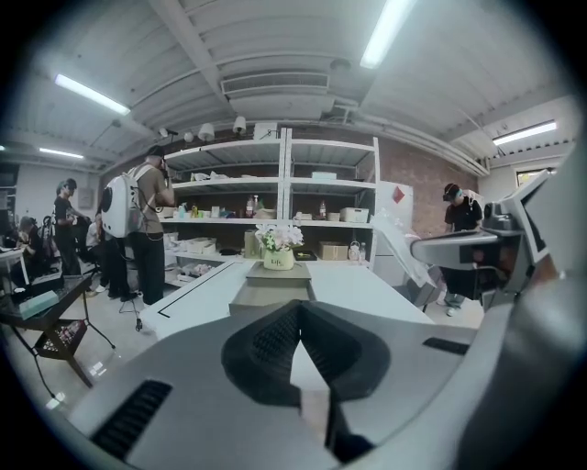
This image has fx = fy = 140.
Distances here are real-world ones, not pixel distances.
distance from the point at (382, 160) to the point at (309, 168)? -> 1.238 meters
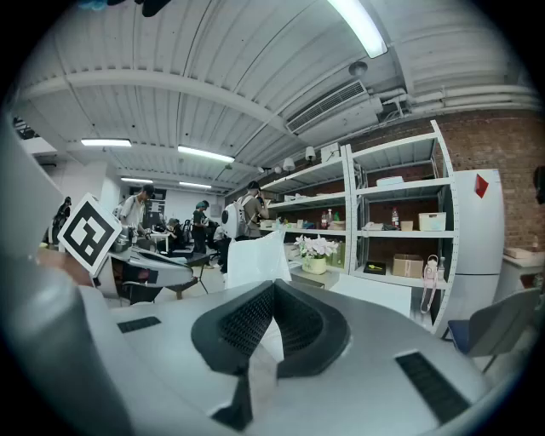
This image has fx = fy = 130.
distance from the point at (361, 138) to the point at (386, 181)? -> 1.207 meters
